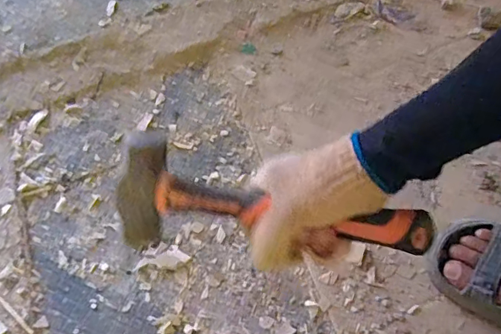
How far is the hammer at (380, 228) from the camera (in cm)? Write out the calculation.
Opposite edges: (116, 208), (429, 214)
Real size across the view: about 28.2 cm
Size in pixels = sqrt((429 - 116)^2 + (214 - 208)^2) = 313 px
Focal length: about 450 px
Distance = focal length * real size / size in pixels = 450 * 28.2 / 313 = 40.5 cm
